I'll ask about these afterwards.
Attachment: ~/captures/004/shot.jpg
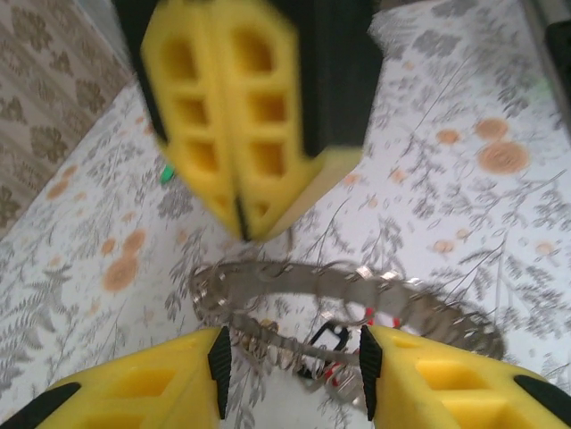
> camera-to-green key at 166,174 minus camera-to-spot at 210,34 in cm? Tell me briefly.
By about 39.0 centimetres.
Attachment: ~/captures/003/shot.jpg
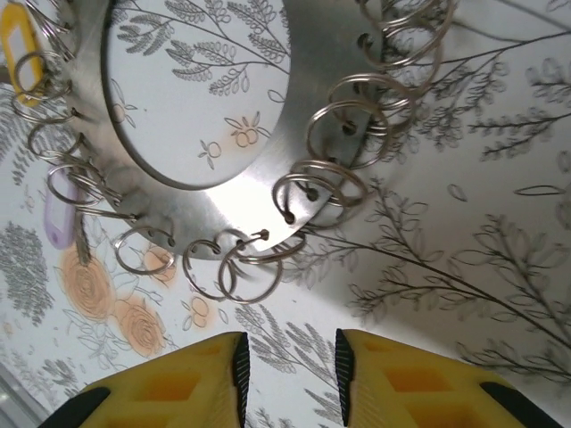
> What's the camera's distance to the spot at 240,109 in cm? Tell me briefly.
It's about 11.7 centimetres away.
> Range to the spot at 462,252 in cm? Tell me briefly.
About 9.4 centimetres.
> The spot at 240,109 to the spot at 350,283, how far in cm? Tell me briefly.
6.8 centimetres
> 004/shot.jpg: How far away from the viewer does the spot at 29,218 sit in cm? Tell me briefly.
It's 52.3 centimetres away.
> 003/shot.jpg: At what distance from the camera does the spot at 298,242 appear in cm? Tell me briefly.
Estimated at 11.6 centimetres.
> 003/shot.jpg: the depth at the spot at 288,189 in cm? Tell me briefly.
About 11.4 centimetres from the camera.
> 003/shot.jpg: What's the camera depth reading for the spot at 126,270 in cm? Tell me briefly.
That's 16.0 centimetres.
